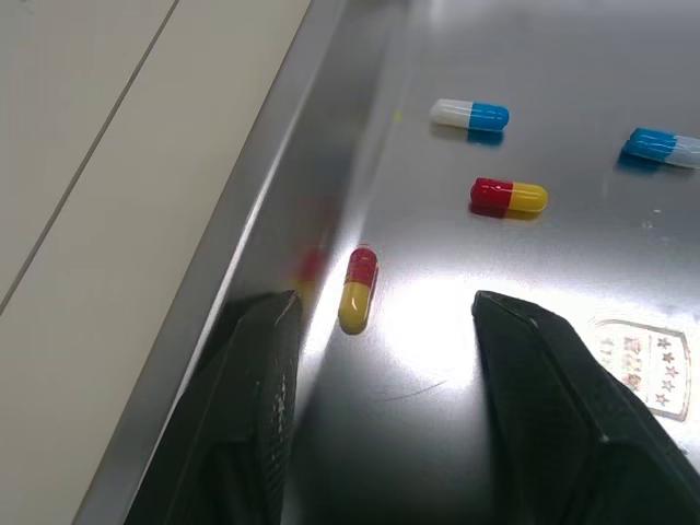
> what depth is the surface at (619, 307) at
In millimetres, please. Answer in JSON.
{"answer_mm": 102}
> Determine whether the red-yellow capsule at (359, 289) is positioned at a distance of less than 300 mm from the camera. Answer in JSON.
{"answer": true}
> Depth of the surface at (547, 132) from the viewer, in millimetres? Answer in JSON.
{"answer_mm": 126}
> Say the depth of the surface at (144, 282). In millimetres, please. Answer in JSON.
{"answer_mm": 125}
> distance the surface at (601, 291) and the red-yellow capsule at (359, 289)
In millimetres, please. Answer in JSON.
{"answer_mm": 59}
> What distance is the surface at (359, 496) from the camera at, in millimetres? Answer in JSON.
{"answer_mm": 92}
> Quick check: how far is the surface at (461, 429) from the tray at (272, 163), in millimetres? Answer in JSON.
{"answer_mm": 75}
